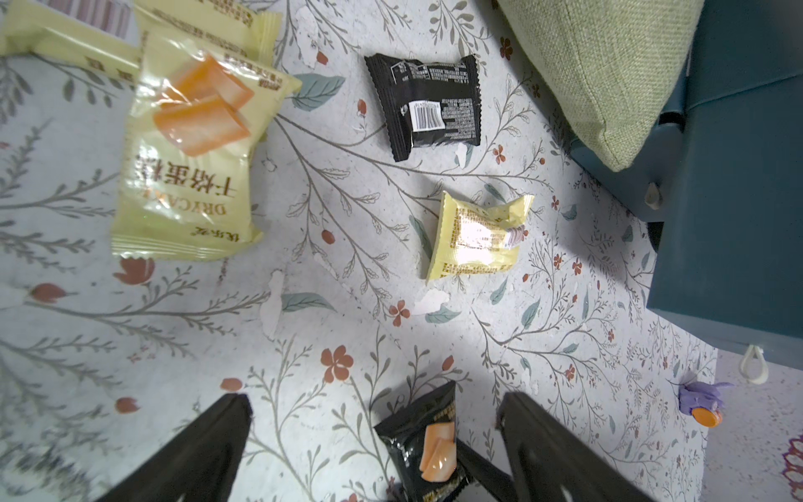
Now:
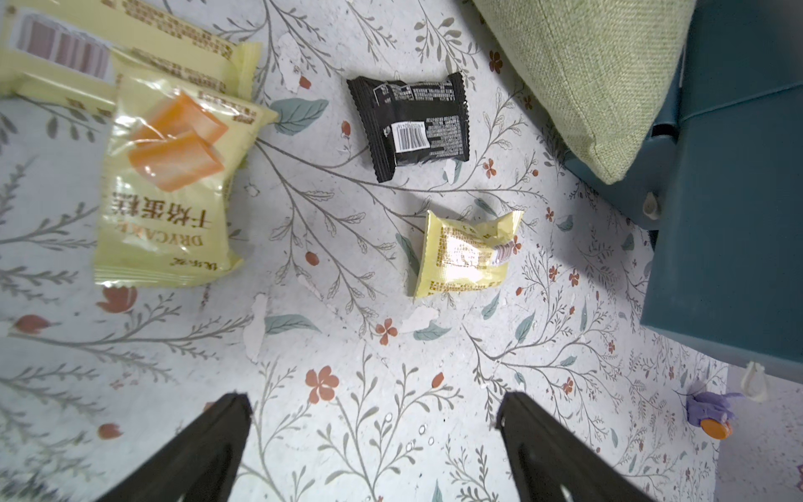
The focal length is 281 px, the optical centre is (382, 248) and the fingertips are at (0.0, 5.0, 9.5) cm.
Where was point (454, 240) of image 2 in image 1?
[468, 221]
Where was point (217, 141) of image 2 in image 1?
[242, 107]
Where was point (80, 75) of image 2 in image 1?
[101, 33]
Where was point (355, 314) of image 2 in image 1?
[369, 294]
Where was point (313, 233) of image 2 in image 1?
[329, 211]
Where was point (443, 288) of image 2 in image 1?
[455, 270]
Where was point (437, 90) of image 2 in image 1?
[452, 71]
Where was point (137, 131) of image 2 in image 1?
[162, 93]
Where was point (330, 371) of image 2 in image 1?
[344, 351]
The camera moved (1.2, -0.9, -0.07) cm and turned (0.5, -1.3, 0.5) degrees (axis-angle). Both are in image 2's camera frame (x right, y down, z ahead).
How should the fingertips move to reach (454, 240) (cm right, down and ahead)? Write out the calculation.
In image 1: (468, 221)
Lens distortion: small
Without the rotation = (468, 221) rotated by (-0.5, 1.3, -0.5) degrees = (475, 223)
Disparity in x = 475 - 454 = 21 px
Pixels from centre = 475 - 382 = 93 px
Depth = (focal length * move right - pixels from centre * move ahead) / disparity = (281 * 1.2 - 93 * (-0.07)) / 21 = (337.2 - (-6.51)) / 21 = 343.71 / 21 = 16.4 cm
Right of the camera = (x - centre x) * depth / focal length = (454 - 382) * 16.4 / 281 = 4.2 cm
Down from the camera = (y - centre y) * depth / focal length = (240 - 248) * 16.4 / 281 = -0.5 cm
Offset = (right, down, depth) - fingertips = (4.2, -0.5, 16.4) - (0.0, 5.0, 9.5) = (4.2, -5.5, 6.9) cm
Would the fingertips close on that exact spot? no
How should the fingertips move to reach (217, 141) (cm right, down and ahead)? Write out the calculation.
In image 1: (242, 107)
Lens distortion: small
Without the rotation = (242, 107) rotated by (-0.5, 1.3, -0.5) degrees = (249, 113)
Disparity in x = 249 - 217 = 32 px
Pixels from centre = 249 - 382 = -133 px
Depth = (focal length * move right - pixels from centre * move ahead) / disparity = (281 * 1.2 - (-133) * (-0.07)) / 32 = (337.2 - 9.31) / 32 = 327.89 / 32 = 10.2 cm
Right of the camera ~ -6.0 cm
Down from the camera ~ -3.6 cm
Offset = (right, down, depth) - fingertips = (-6.0, -3.6, 10.2) - (0.0, 5.0, 9.5) = (-6.0, -8.6, 0.7) cm
Would the fingertips close on that exact spot? no
